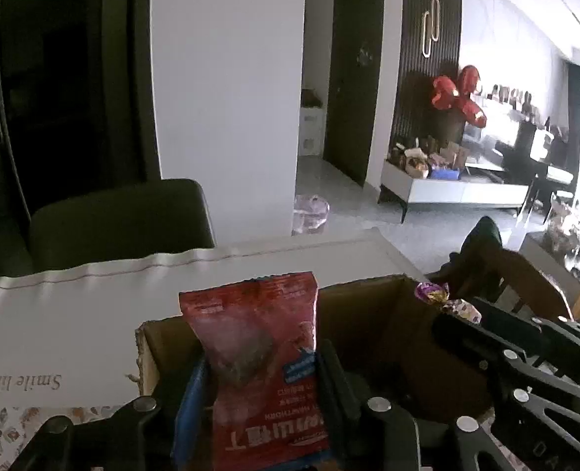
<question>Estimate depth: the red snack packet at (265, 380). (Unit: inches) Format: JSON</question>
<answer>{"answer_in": 3.8}</answer>
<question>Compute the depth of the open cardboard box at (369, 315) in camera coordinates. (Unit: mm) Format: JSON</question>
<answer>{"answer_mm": 267}</answer>
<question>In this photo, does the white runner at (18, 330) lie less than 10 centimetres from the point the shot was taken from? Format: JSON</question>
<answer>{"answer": false}</answer>
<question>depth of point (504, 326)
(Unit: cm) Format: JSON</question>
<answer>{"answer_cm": 12.6}</answer>
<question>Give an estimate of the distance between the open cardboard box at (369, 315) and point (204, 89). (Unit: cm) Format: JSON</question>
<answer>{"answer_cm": 107.7}</answer>
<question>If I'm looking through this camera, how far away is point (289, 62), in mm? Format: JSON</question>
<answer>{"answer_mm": 1098}</answer>
